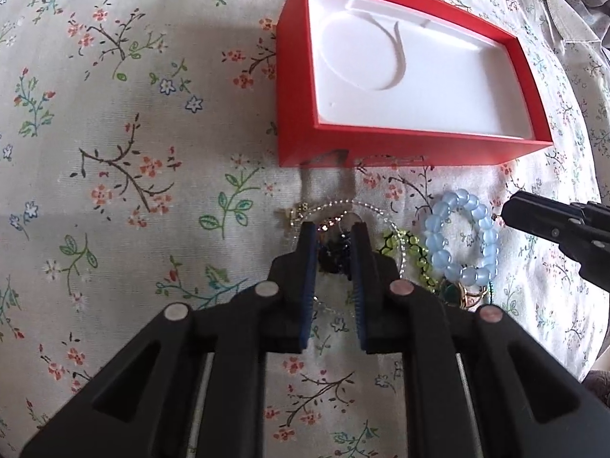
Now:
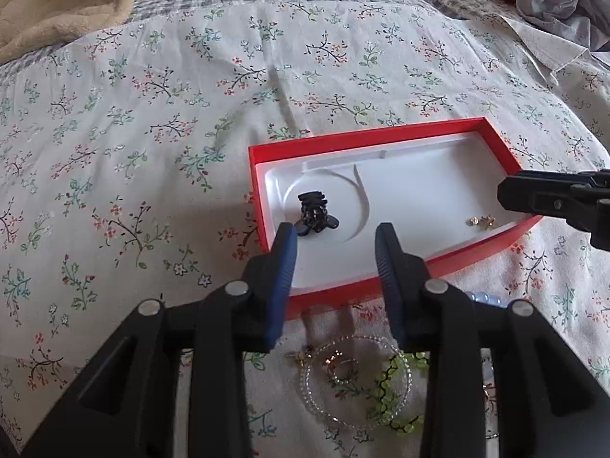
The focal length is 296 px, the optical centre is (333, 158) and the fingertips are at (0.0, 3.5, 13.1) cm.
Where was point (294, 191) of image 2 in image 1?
[333, 24]
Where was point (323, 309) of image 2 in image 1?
[325, 164]
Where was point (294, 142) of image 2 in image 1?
out of view
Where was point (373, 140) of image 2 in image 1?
[420, 5]
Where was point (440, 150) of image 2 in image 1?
[472, 46]
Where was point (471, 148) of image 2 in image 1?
[496, 56]
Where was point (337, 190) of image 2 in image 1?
[374, 38]
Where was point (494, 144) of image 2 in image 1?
[518, 63]
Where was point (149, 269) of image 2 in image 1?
[129, 81]
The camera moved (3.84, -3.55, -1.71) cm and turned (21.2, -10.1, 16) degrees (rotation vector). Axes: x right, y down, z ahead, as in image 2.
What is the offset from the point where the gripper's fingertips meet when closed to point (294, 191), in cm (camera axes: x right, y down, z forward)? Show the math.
Same point in image 1: (333, 24)
Lens distortion: small
With the camera's turn undone = (333, 24) rotated by (-21.2, 10.1, -16) degrees = (364, 138)
Shift in x = 364 − 294 = 70 px
Pixels from centre = 364 − 333 = 31 px
Depth = (focal length × move right − pixels from centre × move ahead) ÷ shift = (296 × 3.84 − 31 × (-1.71)) ÷ 70 = (1136.64 − (-53.01)) ÷ 70 = 1189.65 ÷ 70 = 17.0 cm
Right of the camera = (x − centre x) × depth ÷ focal length = (294 − 333) × 17.0 ÷ 296 = -2.2 cm
Down from the camera = (y − centre y) × depth ÷ focal length = (191 − 158) × 17.0 ÷ 296 = 1.9 cm
From the fingertips = (right, down, depth) − fingertips = (-2.2, 1.9, 17.0) − (0.0, 3.5, 13.1) = (-2.2, -1.6, 3.9) cm
If I closed now, would that point be between the fingertips? no
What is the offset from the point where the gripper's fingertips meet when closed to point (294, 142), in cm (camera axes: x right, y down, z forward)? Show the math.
Same point in image 1: out of view, so can't triangulate
Estimated depth ≈ 17.4 cm
Right of the camera = (x − centre x) × depth ÷ focal length = (294 − 333) × 17.4 ÷ 296 = -2.3 cm
Down from the camera = (y − centre y) × depth ÷ focal length = (142 − 158) × 17.4 ÷ 296 = -0.9 cm
From the fingertips = (right, down, depth) − fingertips = (-2.3, -0.9, 17.4) − (0.0, 3.5, 13.1) = (-2.3, -4.4, 4.3) cm
If I closed now, would that point be between the fingertips? no
